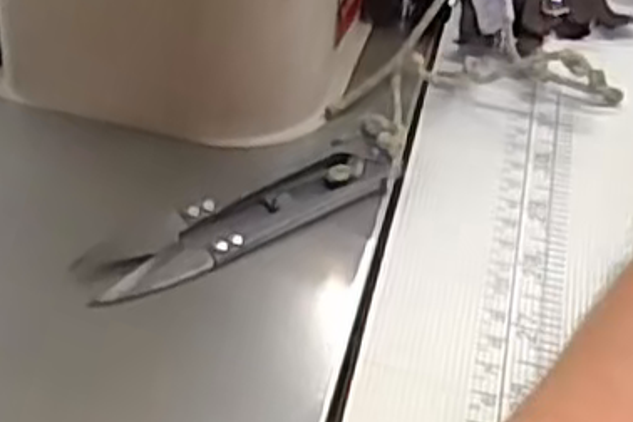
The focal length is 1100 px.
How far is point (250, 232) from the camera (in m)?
0.320
